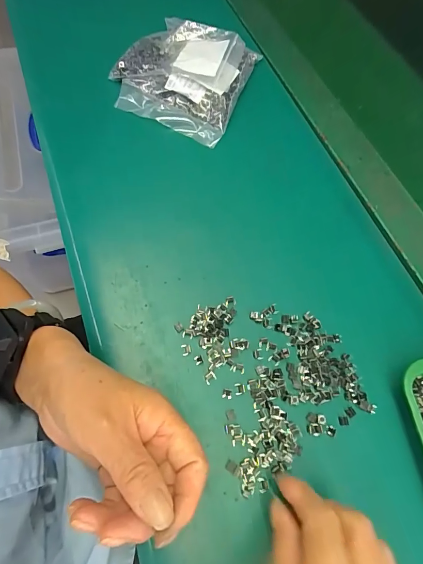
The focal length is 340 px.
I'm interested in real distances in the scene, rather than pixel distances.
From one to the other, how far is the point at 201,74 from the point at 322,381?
33.6 cm

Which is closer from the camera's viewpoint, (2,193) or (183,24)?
(183,24)

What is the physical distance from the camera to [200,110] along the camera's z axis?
37.2cm

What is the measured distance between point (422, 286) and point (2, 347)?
356 millimetres

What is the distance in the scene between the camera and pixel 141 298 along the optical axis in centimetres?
30.1

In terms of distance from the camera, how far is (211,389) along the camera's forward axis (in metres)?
0.28

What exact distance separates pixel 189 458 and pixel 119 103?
0.37 metres

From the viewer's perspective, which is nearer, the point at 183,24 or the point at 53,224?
the point at 183,24

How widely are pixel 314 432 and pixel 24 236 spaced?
0.66 metres

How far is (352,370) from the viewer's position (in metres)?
0.29

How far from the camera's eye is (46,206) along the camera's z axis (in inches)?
27.53

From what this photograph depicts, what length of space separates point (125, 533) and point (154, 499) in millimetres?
24

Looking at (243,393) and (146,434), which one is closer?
(146,434)

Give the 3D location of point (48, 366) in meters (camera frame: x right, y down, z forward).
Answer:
(-0.111, 0.057, 0.231)

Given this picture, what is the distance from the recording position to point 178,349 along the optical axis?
0.942ft

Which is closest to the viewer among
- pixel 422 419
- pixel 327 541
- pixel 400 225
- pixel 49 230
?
pixel 327 541

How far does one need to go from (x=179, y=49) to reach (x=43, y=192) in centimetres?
47.2

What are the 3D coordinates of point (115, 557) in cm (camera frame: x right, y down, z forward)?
(-10.8, 30.4, 40.0)

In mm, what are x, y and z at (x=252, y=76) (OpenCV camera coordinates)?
(51, -263, 410)

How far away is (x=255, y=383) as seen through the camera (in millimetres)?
282

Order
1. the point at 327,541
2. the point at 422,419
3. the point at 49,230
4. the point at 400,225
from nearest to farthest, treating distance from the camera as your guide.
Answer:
the point at 327,541 < the point at 422,419 < the point at 400,225 < the point at 49,230

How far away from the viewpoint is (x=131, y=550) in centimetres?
41.5

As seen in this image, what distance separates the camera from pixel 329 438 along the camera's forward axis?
274 mm
